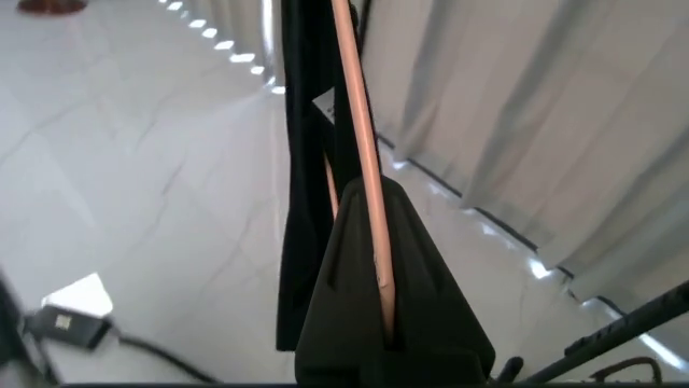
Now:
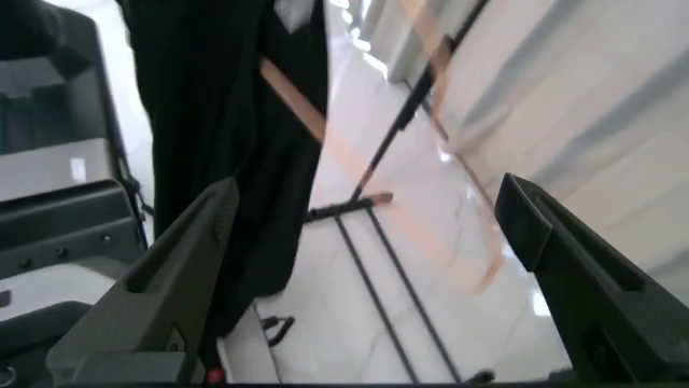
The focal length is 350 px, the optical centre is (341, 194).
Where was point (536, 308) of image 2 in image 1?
[536, 273]
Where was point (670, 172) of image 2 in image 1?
[595, 111]
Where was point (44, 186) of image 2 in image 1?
out of view
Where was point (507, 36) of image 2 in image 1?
[406, 39]
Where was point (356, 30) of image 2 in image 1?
[272, 79]
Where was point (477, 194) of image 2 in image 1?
[440, 188]
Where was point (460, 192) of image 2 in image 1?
[425, 192]
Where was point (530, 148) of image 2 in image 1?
[469, 129]
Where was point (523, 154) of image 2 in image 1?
[466, 137]
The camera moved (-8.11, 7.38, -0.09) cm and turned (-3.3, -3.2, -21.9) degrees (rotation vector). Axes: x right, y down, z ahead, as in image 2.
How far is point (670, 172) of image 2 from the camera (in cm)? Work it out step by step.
Same point in image 1: (595, 111)
Lens distortion: too large to triangulate
Depth by eye ≈ 105.2 cm
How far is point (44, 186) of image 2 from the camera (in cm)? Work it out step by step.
Same point in image 1: out of view, so can't triangulate
Depth by eye ≈ 29.9 cm
